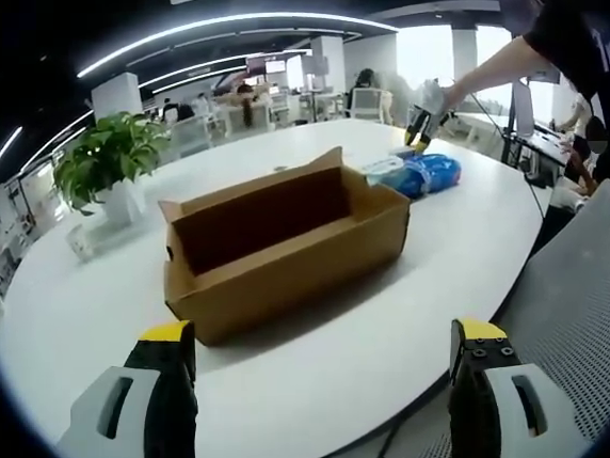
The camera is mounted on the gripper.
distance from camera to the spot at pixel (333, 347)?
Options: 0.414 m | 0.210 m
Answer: 0.210 m
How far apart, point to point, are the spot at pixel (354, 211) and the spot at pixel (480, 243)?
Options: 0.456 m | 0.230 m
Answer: 0.230 m
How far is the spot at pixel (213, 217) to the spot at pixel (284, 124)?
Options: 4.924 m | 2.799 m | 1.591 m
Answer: 4.924 m
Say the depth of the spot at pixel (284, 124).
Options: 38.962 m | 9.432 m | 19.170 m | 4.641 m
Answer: 4.641 m
